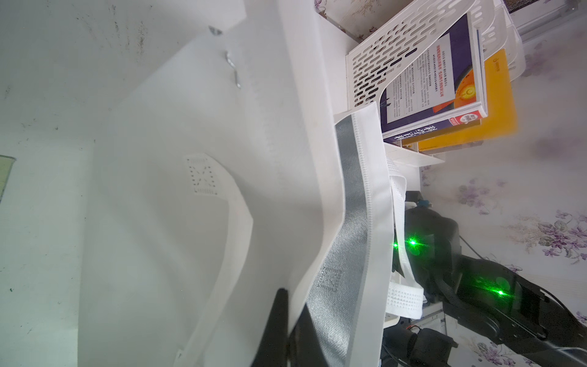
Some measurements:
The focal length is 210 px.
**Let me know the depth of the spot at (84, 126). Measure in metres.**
0.264 metres

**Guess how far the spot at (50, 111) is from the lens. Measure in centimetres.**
24.9 centimetres

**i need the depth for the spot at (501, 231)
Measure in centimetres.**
62.2 centimetres

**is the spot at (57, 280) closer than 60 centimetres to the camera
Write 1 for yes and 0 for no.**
1

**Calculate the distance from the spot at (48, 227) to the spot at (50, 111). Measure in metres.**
0.131 metres

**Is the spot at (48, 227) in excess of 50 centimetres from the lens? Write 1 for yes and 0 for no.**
0

